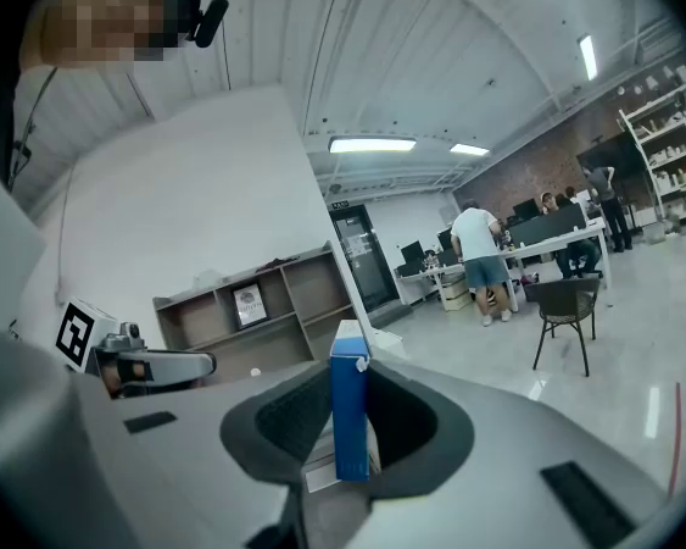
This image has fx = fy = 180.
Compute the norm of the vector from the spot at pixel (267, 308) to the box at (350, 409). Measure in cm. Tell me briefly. The spot at pixel (267, 308) and the box at (350, 409) are 82.0 cm apart.
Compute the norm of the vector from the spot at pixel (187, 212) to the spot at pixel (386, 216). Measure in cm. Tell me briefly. The spot at pixel (187, 212) and the spot at pixel (386, 216) are 390.3 cm apart.
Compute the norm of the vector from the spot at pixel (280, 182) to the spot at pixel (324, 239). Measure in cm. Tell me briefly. The spot at pixel (280, 182) and the spot at pixel (324, 239) are 42.8 cm apart.
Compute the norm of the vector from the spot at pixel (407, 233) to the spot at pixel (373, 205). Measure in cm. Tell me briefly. The spot at pixel (407, 233) and the spot at pixel (373, 205) are 104.0 cm apart.
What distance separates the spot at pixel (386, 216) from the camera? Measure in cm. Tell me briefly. Relative to the camera, the spot at pixel (386, 216) sits at a depth of 407.5 cm.
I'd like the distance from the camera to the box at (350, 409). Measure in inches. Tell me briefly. The z-distance from the camera to the box at (350, 409) is 3.9 in.
